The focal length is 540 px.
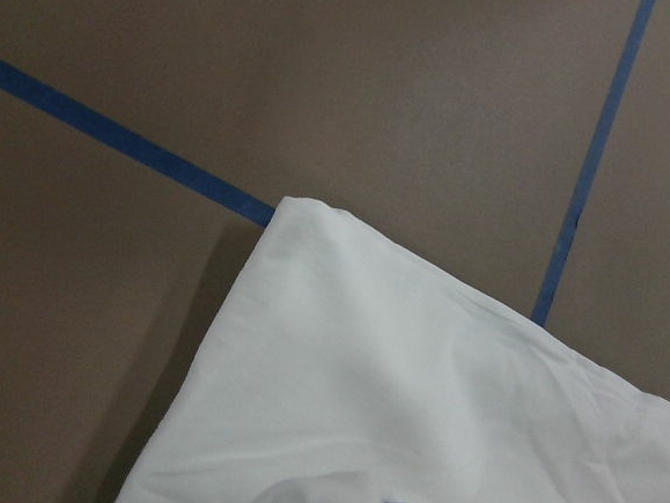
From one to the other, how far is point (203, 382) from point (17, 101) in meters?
0.131

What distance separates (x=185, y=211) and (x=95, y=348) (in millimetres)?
65

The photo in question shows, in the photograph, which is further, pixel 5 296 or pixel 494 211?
pixel 494 211

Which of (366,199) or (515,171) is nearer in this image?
(366,199)

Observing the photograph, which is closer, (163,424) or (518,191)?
(163,424)

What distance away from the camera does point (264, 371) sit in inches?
8.85

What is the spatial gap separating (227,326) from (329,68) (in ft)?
0.419

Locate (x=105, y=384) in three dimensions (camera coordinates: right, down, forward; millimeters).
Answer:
(-90, 52, 211)

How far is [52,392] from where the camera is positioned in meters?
0.205

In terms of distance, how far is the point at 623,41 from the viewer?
1.039 feet

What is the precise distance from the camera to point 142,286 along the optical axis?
0.219 meters

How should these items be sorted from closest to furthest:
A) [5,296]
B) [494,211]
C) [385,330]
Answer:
[5,296]
[385,330]
[494,211]

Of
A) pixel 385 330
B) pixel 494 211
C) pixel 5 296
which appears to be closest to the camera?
pixel 5 296

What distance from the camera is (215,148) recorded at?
23.2 cm

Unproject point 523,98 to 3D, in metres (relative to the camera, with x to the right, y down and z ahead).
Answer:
(0.102, -0.082, 0.289)

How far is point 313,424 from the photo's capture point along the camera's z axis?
9.09 inches

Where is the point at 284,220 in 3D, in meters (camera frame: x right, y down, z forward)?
(-0.022, -0.013, 0.227)

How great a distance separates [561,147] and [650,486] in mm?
197

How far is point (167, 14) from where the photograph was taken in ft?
0.749

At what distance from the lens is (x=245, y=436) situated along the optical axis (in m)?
0.221

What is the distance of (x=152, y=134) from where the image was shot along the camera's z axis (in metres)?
0.223

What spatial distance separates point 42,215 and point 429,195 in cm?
17.1

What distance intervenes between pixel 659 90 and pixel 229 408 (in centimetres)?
30.8
